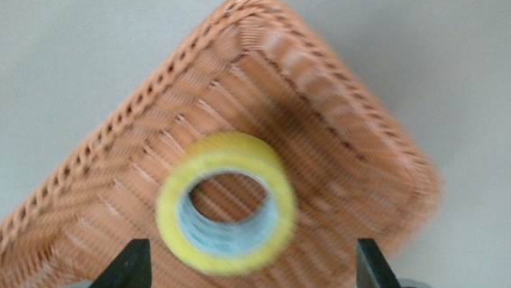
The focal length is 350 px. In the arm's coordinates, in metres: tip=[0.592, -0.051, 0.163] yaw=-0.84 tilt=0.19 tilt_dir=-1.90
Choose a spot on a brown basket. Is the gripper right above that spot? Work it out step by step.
Brown basket: pixel (252, 73)
Going straight down, the gripper lands at: (250, 162)
Error right in the picture ≈ 0.005 m
Error up in the picture ≈ 0.060 m
Picture right, in the arm's axes = (cos(yaw), sin(yaw)) = (cos(-0.84), sin(-0.84)) = (0.667, -0.745)
Picture up, in the arm's axes = (-sin(yaw), cos(yaw)) = (0.745, 0.667)
Move = error right · picture right + error up · picture up = 0.005 · (0.667, -0.745) + 0.060 · (0.745, 0.667) = (0.048, 0.036) m
Target = tip + move = (0.592, -0.051) + (0.048, 0.036) = (0.640, -0.015) m
Distance to move = √(0.048² + 0.036²) = 0.060 m
Lined up (within 0.02 m)? 0.060 ≥ 0.02, so no
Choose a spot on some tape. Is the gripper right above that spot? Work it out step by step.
Tape: pixel (214, 247)
Going straight down, the gripper lands at: (250, 162)
Error right in the picture ≈ -0.034 m
Error up in the picture ≈ -0.081 m
Picture right, in the arm's axes = (cos(yaw), sin(yaw)) = (cos(-0.84), sin(-0.84)) = (0.667, -0.745)
Picture up, in the arm's axes = (-sin(yaw), cos(yaw)) = (0.745, 0.667)
Move = error right · picture right + error up · picture up = -0.034 · (0.667, -0.745) + (-0.081) · (0.745, 0.667) = (-0.083, -0.029) m
Target = tip + move = (0.592, -0.051) + (-0.083, -0.029) = (0.509, -0.080) m
Distance to move = √((-0.083)² + (-0.029)²) = 0.088 m
Lined up (within 0.02 m)? 0.088 ≥ 0.02, so no
